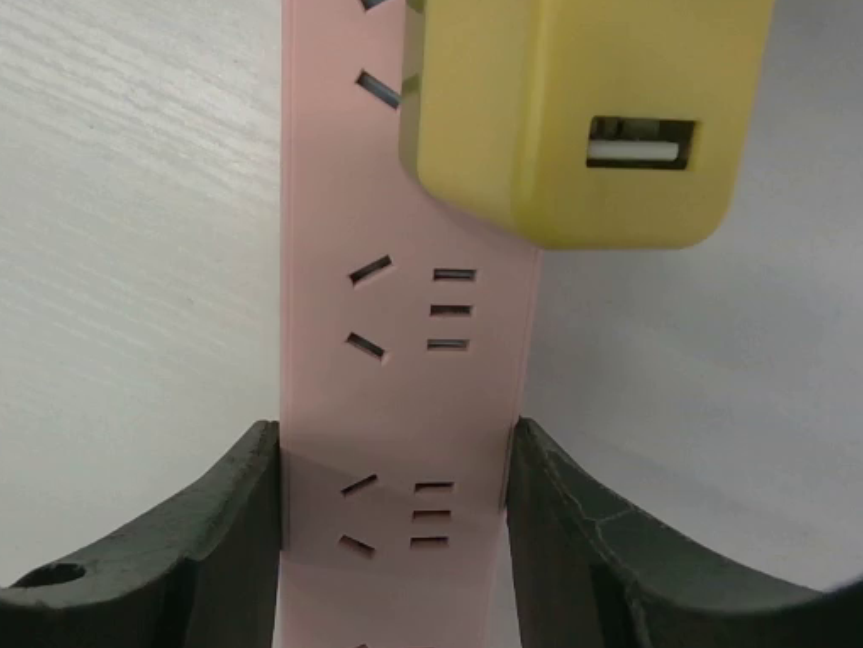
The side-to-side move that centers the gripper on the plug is 19 mm to the right.
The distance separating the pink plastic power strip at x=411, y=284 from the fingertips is 39 mm.
